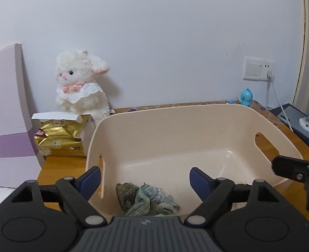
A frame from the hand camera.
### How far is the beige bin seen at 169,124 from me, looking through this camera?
That's 328 mm.

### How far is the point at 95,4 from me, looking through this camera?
That's 401 mm.

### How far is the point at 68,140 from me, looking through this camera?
That's 362 mm.

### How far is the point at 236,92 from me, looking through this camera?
That's 631 mm.

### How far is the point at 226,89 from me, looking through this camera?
That's 618 mm.

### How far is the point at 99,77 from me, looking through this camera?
That's 526 mm.

